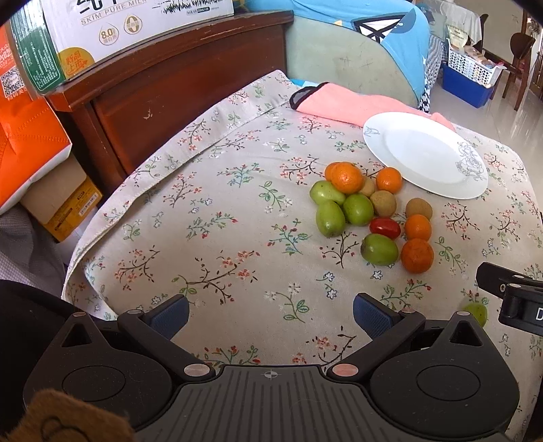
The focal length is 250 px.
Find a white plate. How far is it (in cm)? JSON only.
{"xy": [430, 155], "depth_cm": 30.5}
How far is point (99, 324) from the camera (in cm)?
8.0
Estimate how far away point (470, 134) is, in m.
0.359
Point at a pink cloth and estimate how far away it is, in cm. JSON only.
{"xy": [332, 102], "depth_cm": 37.1}
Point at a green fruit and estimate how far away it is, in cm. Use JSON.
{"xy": [377, 249], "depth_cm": 20.5}
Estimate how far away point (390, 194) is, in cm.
24.0
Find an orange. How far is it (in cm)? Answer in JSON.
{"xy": [417, 254], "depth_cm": 19.4}
